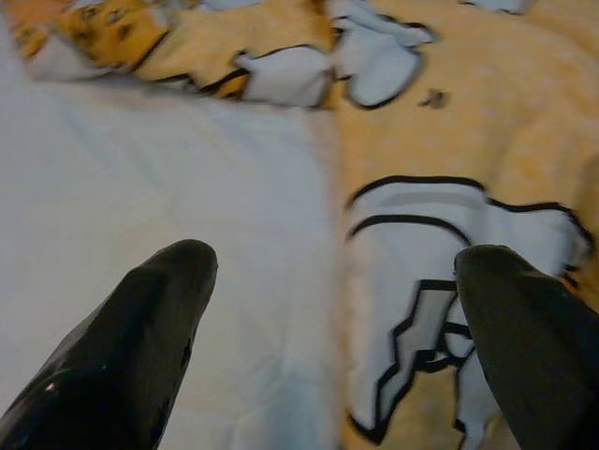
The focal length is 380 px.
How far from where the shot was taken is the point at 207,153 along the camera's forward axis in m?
0.325

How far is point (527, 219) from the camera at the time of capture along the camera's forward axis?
28.1 centimetres

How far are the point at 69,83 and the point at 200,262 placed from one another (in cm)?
41.2

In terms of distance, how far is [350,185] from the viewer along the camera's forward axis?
0.266m

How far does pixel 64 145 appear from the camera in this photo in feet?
1.094

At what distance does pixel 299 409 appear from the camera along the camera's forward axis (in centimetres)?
21.5

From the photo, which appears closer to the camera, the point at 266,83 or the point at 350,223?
the point at 350,223

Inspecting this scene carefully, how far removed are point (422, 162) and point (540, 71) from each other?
0.152 meters

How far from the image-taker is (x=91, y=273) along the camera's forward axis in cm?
24.5

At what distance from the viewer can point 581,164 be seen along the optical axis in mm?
290

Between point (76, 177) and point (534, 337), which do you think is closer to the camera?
point (534, 337)

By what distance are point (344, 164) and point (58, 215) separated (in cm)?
21.4

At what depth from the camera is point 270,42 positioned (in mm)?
373

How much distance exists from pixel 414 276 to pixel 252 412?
122mm

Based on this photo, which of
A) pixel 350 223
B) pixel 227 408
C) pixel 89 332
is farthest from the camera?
pixel 350 223

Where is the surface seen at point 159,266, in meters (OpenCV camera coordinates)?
(-0.030, 0.008, 0.079)

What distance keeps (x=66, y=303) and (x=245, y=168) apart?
0.158 metres

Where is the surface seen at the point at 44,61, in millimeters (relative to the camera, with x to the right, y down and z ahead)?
(-268, -173, 395)

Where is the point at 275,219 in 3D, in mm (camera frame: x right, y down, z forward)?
(-19, -5, 277)

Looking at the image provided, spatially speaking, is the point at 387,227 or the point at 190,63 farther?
the point at 190,63

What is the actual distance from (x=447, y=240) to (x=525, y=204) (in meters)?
0.088

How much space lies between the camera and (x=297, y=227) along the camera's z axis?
0.893 ft

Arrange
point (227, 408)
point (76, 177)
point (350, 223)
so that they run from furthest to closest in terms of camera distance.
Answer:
point (76, 177) > point (350, 223) > point (227, 408)
